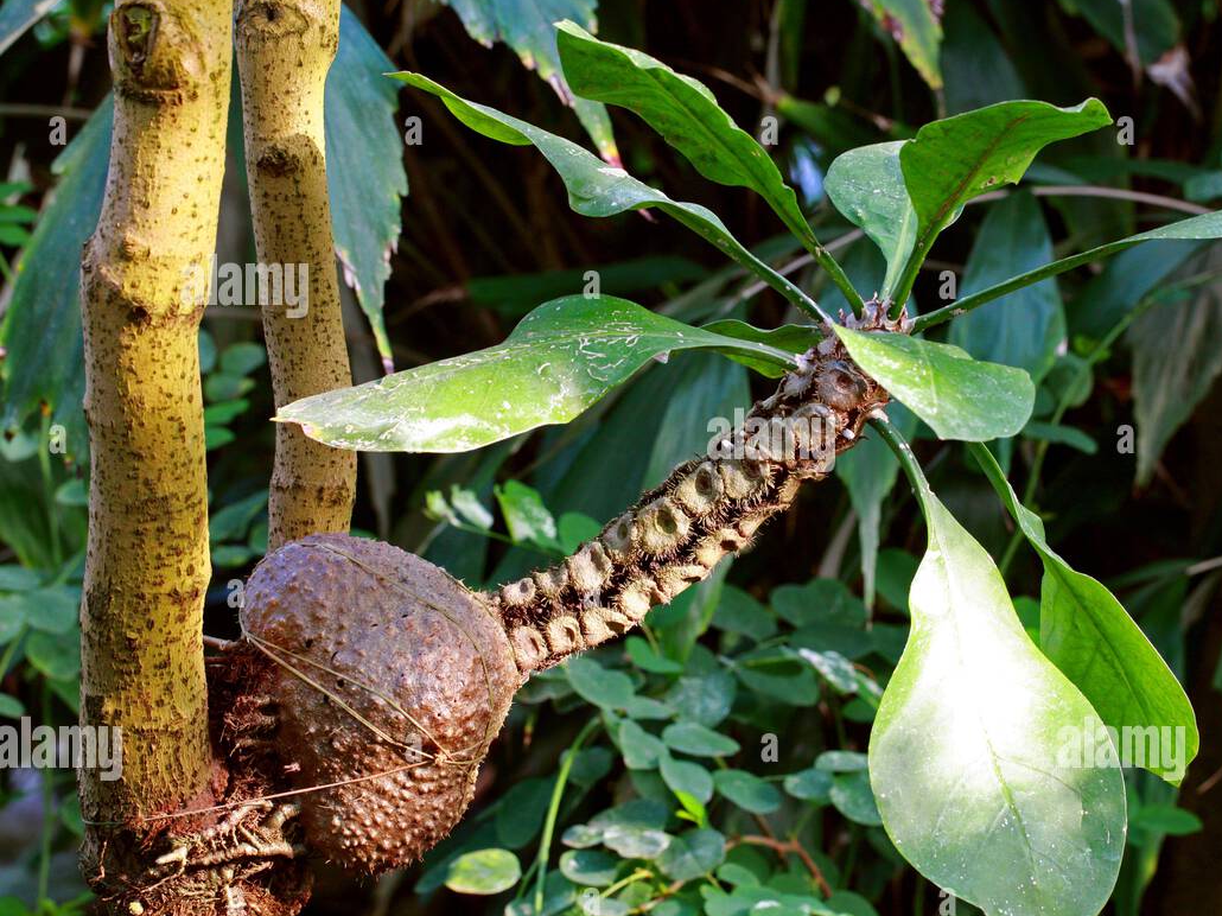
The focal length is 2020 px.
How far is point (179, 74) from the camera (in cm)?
65.2
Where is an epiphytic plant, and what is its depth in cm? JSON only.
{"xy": [967, 663], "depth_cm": 71.5}
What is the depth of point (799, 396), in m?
0.715
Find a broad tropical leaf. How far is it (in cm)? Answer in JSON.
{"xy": [993, 756], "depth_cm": 69.9}
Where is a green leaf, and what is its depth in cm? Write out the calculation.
Location: (504, 380)
Edges: (310, 436), (755, 348)
Size in the image = sqrt((755 - 310)**2 + (436 - 348)**2) = 454 px
Physical size ~ 15.1 cm
Distance from the camera = focal length * physical size / size in the image = 2020 * 15.1 / 454 = 67.2 cm
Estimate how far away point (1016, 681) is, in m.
0.713
